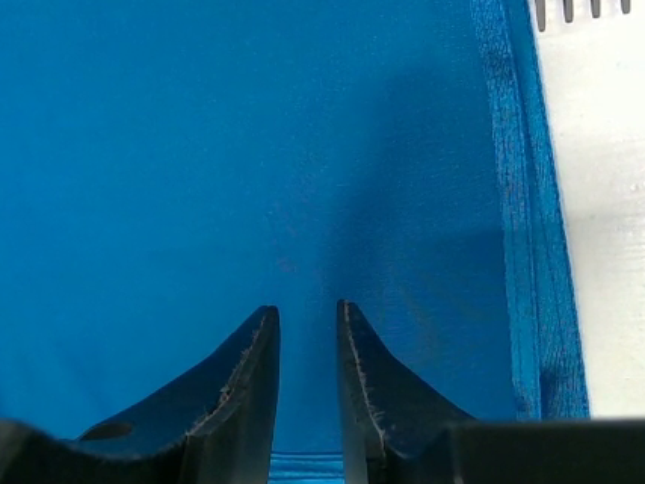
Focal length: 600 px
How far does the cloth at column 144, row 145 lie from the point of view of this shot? Roughly 9.0 in from the viewpoint.
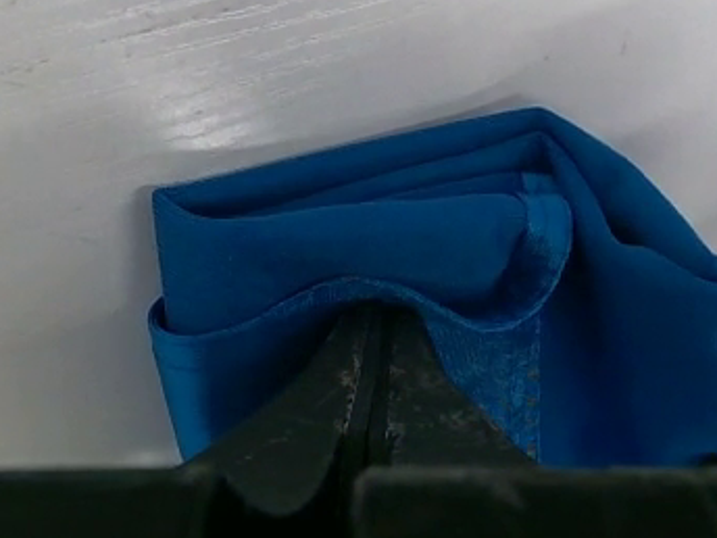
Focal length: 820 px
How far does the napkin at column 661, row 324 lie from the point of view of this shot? Roughly 5.1 in from the viewpoint.
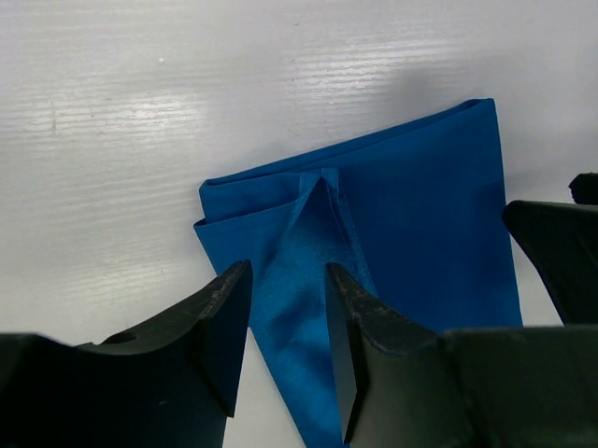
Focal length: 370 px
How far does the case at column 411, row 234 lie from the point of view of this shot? Roughly 8.5 in from the viewpoint.
